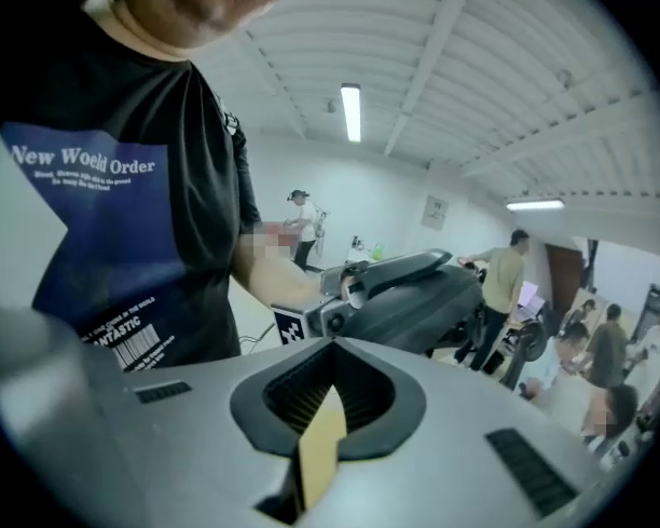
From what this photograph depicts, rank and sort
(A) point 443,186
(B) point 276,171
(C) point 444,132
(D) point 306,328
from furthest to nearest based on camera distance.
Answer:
(B) point 276,171
(A) point 443,186
(C) point 444,132
(D) point 306,328

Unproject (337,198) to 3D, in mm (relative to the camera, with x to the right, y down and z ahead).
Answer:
(139, -1318, 3106)

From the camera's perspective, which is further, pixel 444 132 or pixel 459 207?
pixel 459 207

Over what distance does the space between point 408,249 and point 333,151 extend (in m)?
2.481

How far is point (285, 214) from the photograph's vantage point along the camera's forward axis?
10.895 feet

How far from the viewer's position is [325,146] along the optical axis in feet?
9.412

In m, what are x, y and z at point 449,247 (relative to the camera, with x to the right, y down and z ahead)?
(2.420, -0.316, 2.852)

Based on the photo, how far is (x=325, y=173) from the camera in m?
3.014

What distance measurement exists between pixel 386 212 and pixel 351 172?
1.064 metres

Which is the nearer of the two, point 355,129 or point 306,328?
point 306,328

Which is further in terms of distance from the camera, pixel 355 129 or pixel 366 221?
pixel 366 221

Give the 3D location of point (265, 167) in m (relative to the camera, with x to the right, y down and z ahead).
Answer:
(-1.412, -2.093, 3.110)

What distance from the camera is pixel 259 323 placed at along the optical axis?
205.4 centimetres

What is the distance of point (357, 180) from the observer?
2.960 meters

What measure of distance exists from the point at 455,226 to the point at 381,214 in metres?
1.558

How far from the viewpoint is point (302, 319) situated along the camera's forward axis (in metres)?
0.146

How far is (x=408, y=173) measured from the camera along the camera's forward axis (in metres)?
2.733

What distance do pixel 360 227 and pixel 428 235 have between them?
137.4 cm

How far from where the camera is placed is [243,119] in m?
2.576

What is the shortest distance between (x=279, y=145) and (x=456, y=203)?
387.3 cm

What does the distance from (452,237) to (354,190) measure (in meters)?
2.202

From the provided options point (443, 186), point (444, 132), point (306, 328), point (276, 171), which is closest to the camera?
point (306, 328)

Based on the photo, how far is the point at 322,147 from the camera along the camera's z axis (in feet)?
9.449
